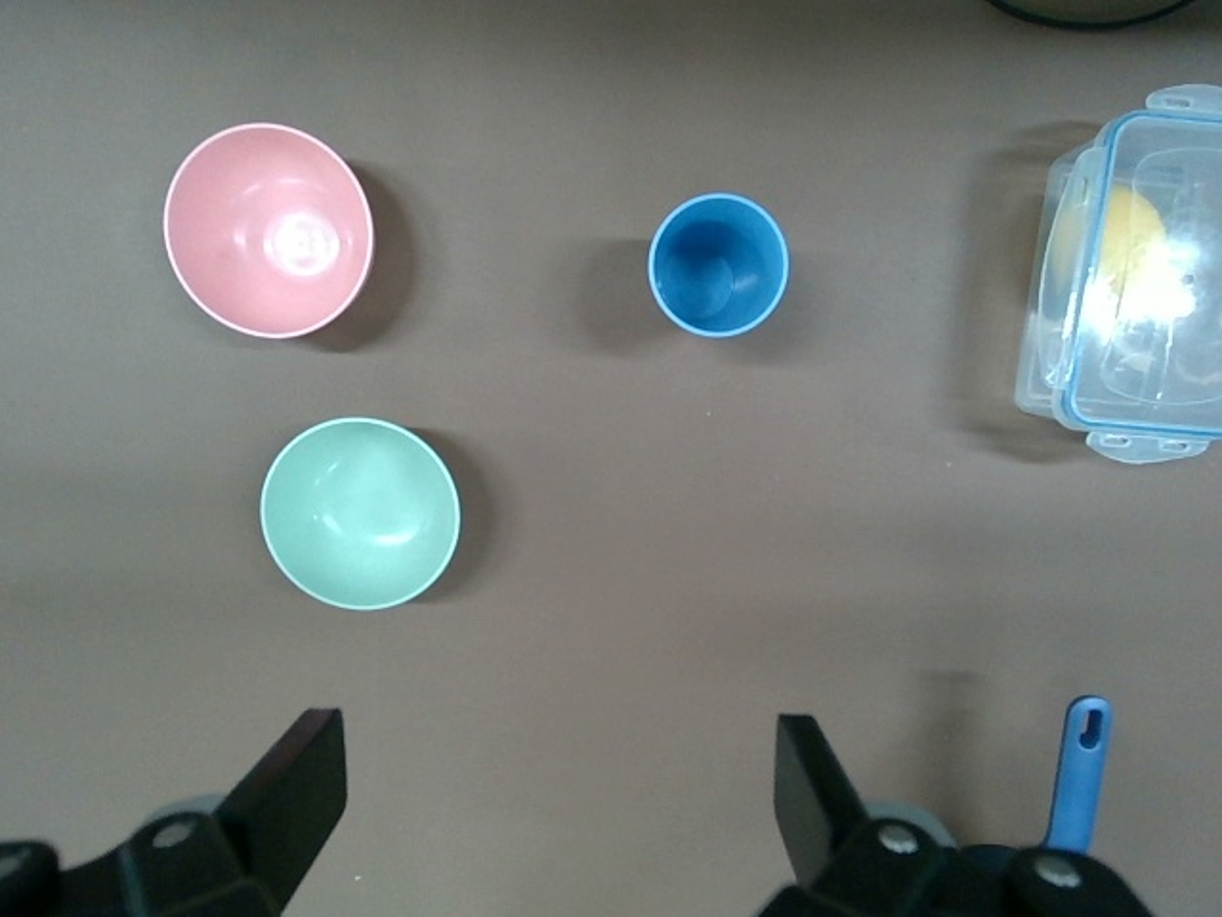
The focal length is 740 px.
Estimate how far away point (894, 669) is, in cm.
59.0
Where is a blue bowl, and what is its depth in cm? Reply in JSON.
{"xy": [718, 256], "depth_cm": 53.2}
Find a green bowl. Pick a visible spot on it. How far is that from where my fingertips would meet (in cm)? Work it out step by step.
Where the fingertips would meet: at (567, 730), depth ~ 16.4 cm
Green bowl: at (358, 507), depth ~ 55.9 cm
Ahead = object depth - fingertip depth = 55.9 - 16.4 = 39.5 cm
Right of the fingertips ~ -18.4 cm
Down from the fingertips ~ -2.5 cm
Total distance = sqrt(ahead**2 + right**2 + down**2) = sqrt(39.5**2 + (-18.4)**2 + (-2.5)**2) = 43.6 cm
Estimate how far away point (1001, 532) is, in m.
0.575
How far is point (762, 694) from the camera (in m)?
0.591
